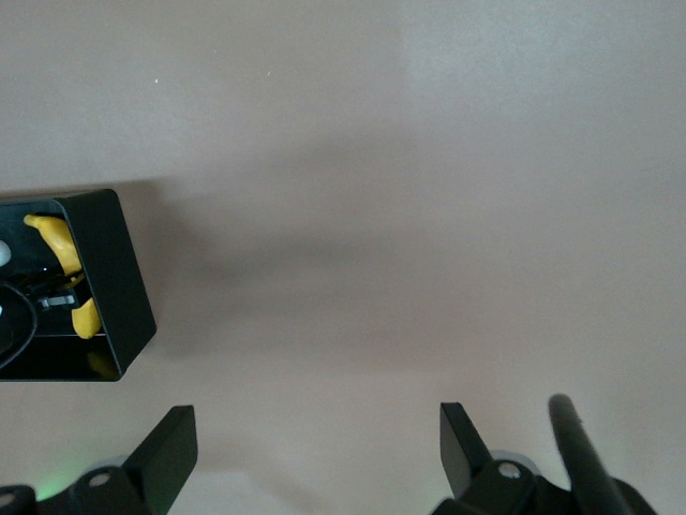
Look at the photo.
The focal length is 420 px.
> I need the distance between the fingertips and the box at (113,283). I need it in centimetres. Leave out the unit.
44.7
